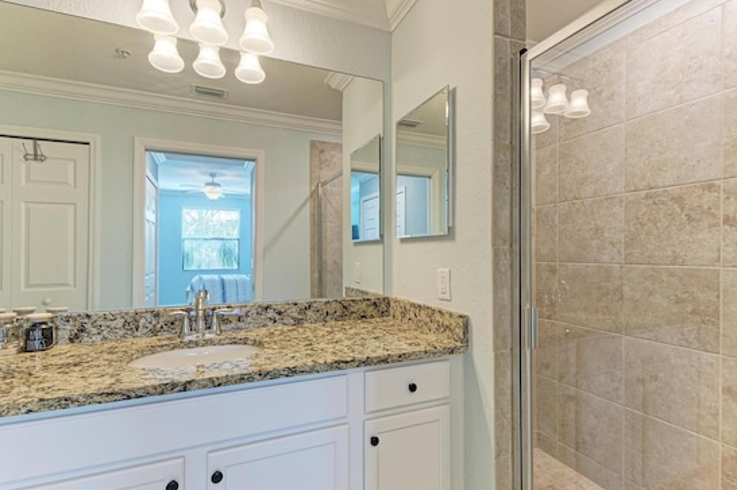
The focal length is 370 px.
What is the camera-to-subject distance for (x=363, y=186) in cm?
183

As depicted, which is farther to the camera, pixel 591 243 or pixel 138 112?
pixel 591 243

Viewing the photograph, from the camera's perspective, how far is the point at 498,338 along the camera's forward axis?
1.24 metres

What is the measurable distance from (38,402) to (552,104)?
6.29ft

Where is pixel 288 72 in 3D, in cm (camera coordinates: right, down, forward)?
(-37, -78, 166)

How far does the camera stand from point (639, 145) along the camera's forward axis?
5.48 feet

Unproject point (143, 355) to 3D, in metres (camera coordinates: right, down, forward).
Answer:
(-0.76, 0.37, 1.21)

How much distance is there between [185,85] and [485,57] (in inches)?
46.0

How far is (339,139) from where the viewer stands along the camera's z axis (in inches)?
71.9

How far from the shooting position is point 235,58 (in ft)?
5.12

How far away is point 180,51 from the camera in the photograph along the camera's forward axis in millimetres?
1481

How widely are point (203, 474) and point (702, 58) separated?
2.24 m

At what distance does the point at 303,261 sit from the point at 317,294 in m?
0.17

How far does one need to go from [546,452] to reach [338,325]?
1.04m

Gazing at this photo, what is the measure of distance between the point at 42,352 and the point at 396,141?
159 centimetres

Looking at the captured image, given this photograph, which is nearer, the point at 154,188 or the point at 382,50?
the point at 154,188

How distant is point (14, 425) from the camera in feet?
2.55

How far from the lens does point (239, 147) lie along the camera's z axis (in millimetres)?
1614

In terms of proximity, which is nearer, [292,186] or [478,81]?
[478,81]

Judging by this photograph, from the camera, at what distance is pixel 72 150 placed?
1.31 metres

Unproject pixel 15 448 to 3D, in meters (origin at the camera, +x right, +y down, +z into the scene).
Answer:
(-0.79, 0.45, 0.78)
